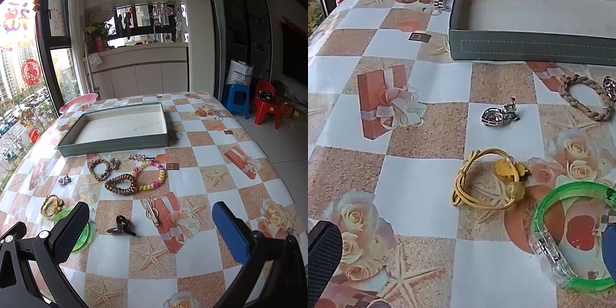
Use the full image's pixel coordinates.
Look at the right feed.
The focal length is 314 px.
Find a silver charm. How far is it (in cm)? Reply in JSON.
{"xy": [500, 115], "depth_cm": 27.0}
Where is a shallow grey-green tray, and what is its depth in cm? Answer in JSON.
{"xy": [570, 51], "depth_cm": 32.1}
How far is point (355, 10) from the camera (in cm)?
42.1
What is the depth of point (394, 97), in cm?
29.3
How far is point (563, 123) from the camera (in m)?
0.268
